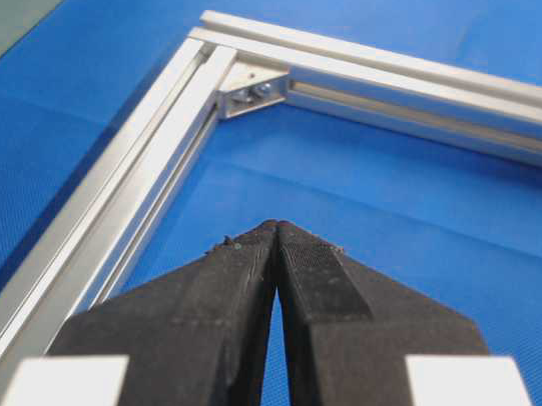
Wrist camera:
3D distance between the point at 499,31 and the point at 186,73 = 0.21 m
the point at 119,99 camera distance = 0.34 m
estimated 3D distance, the point at 119,99 to the point at 138,213 = 0.10 m
the point at 186,73 distance from lens = 0.33 m
distance from camera to the point at 238,258 = 0.12 m
